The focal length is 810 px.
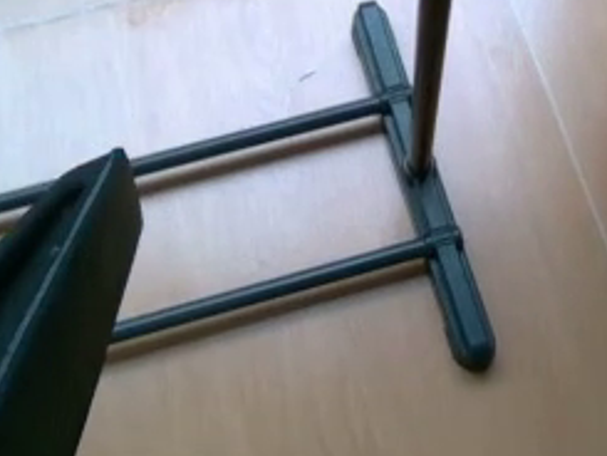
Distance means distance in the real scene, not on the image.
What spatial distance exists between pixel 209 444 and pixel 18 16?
53.9 centimetres

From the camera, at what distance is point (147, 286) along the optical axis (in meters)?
0.80

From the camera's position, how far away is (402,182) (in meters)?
0.81

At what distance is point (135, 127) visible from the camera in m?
0.88

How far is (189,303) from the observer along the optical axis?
0.78 meters

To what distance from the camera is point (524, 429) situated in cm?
72.4

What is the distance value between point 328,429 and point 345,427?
0.02 meters

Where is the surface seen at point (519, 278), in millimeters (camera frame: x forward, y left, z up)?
(786, -215, -50)

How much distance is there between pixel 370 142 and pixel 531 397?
30.2 centimetres

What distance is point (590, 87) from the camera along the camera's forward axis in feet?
2.79

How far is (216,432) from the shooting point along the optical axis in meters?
0.74

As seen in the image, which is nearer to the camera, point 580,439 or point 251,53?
point 580,439

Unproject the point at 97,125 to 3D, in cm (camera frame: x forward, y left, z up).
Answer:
(88.1, 21.6, 11.0)

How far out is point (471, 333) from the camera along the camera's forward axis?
2.419 feet

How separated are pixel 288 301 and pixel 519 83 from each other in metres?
0.35

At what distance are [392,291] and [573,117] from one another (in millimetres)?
278

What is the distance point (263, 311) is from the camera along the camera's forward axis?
78.1 cm

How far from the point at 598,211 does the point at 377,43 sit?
292mm

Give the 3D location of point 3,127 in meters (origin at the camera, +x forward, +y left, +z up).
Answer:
(0.891, 0.316, 0.108)
